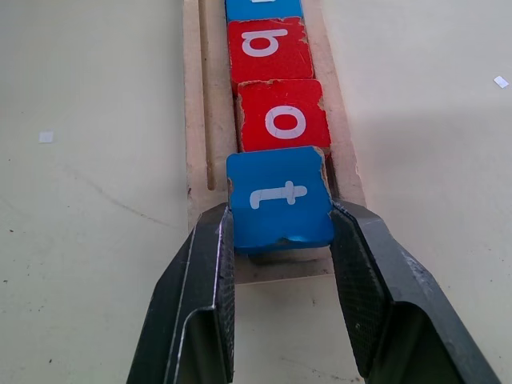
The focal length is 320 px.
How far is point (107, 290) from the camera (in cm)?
10.6
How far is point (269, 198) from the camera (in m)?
0.095
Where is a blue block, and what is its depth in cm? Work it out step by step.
Position in the image: (280, 198)
Edges: (275, 150), (285, 249)
Apparent size = √((285 − 275)² + (249 − 150)²) = 100 px
Real size ≈ 3.2 cm
Distance from the camera = focal length × real size / apparent size = 320 × 3.2 / 100 = 10.2 cm
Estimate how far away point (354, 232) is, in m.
0.075
